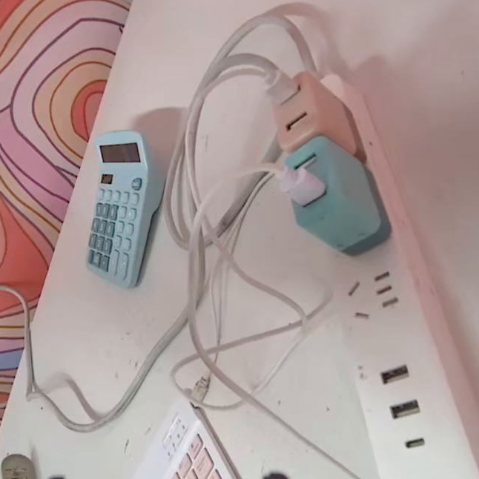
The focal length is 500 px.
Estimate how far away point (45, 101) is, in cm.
73.8
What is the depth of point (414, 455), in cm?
20.7
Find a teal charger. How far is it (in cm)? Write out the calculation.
Position in the image: (344, 216)
Endpoints: (293, 211), (373, 182)
Size in the image = √((373 - 293)² + (211 - 182)²) = 85 px
Actual size ≈ 4.3 cm
Distance = focal length · actual size / size in the image = 500 · 4.3 / 85 = 25.3 cm
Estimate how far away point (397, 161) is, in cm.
28.3
